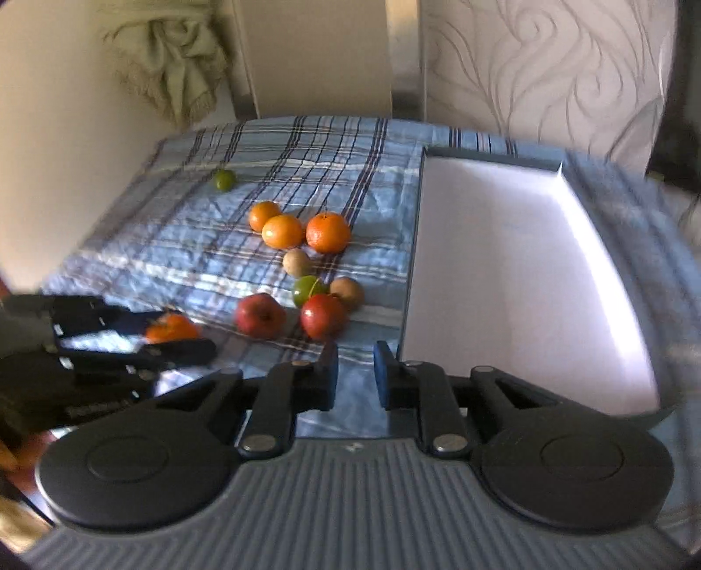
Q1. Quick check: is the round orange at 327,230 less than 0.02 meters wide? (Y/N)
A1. N

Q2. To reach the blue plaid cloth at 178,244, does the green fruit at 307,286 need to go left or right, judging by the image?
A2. left

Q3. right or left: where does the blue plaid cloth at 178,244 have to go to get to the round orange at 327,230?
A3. right

